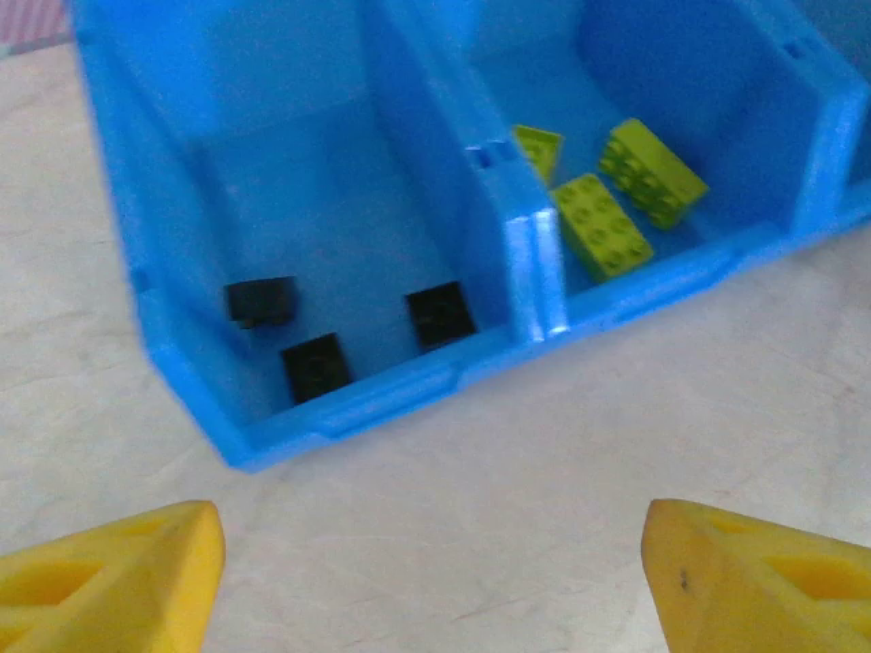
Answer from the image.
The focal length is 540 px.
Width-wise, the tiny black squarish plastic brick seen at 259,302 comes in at 2.3 cm.
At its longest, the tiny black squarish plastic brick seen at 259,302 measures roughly 3.5 cm.
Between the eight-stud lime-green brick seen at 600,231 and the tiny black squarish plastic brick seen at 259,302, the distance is 19.5 cm.
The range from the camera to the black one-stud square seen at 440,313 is 28.8 cm.
